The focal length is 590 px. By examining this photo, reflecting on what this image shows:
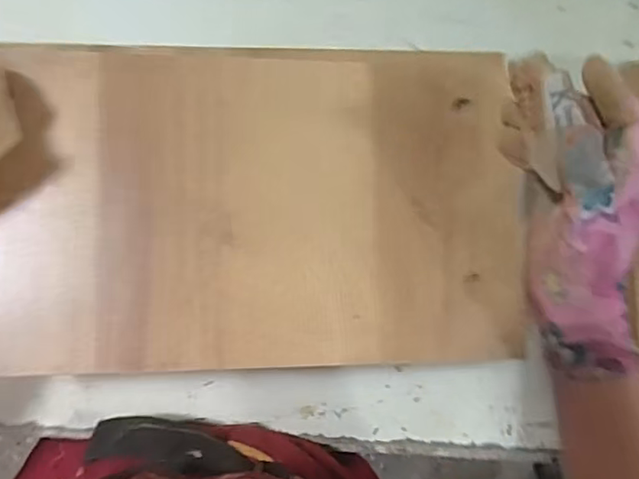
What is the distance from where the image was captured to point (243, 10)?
53.6cm

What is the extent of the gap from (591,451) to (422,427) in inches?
6.83

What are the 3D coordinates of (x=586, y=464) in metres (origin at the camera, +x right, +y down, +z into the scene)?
(0.162, 0.137, 0.369)

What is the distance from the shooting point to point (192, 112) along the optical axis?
350mm

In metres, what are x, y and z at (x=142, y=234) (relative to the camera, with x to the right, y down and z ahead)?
(-0.105, -0.003, 0.341)

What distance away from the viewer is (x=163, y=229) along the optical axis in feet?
1.126

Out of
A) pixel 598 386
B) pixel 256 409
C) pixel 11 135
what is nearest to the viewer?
pixel 11 135

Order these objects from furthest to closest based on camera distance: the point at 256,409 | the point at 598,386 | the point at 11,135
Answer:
1. the point at 256,409
2. the point at 598,386
3. the point at 11,135

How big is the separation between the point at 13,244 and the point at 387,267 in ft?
0.729

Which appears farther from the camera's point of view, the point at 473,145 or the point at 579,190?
the point at 473,145

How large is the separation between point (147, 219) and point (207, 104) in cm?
7.9

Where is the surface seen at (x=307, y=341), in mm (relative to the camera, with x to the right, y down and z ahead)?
(-8, 62, 355)

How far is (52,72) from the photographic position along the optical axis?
0.335 m

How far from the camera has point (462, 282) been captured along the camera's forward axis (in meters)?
0.377

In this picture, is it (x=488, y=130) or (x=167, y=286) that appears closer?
(x=167, y=286)

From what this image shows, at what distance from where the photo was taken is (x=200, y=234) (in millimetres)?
347

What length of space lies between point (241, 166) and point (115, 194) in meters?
0.077

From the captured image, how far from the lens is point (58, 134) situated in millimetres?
333

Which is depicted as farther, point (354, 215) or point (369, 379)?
point (369, 379)

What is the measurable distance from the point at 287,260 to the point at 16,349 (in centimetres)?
16.3

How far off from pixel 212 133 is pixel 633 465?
1.025 ft

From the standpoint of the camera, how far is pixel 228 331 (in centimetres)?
34.5

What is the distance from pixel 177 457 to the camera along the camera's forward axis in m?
0.395
